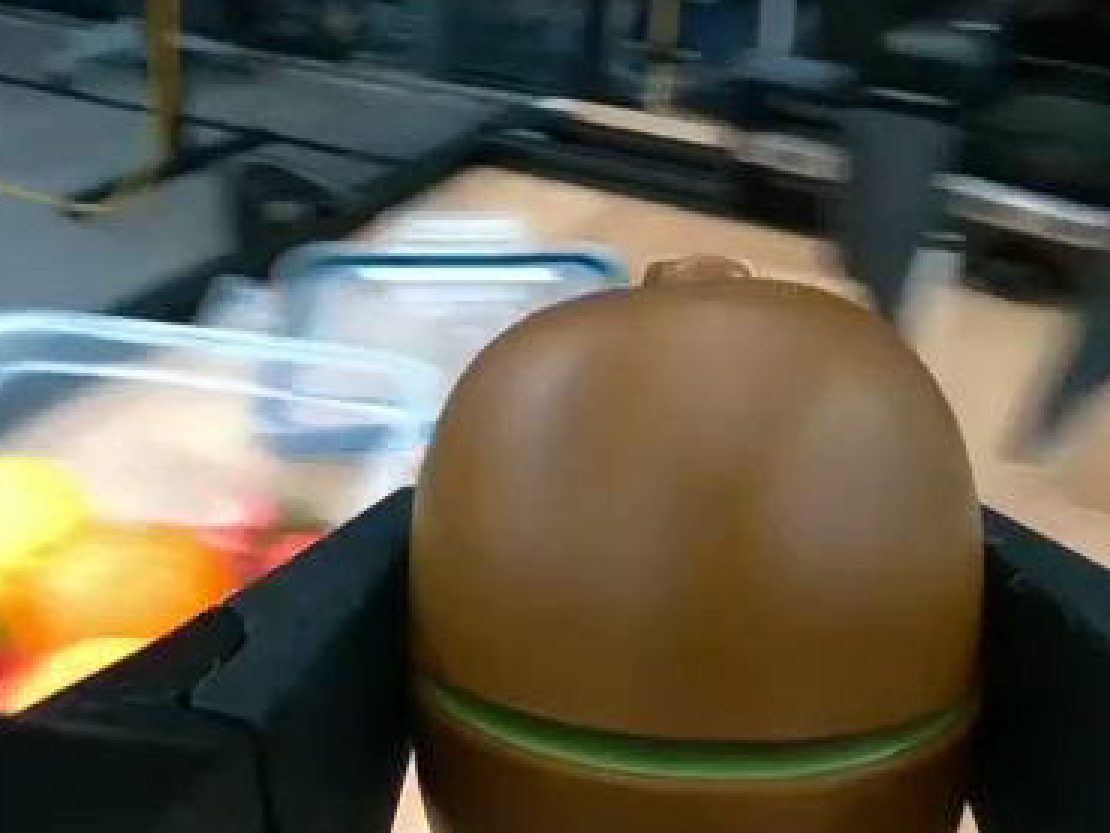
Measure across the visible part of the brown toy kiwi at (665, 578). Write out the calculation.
Actual size ≈ 4.9 cm
Opposite edges: (410, 578), (982, 578)
Size in pixels = 982 - 410 = 572 px
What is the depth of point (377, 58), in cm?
373.5
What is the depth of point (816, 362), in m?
0.080
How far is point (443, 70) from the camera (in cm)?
367.4
